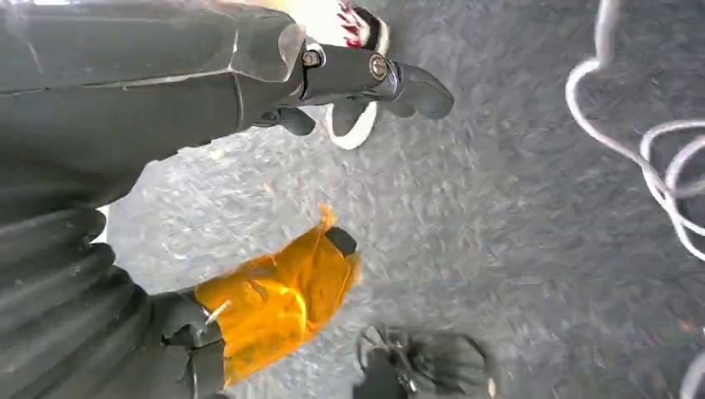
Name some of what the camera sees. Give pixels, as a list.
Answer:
- white cable (640, 159)

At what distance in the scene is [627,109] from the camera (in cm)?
42.1
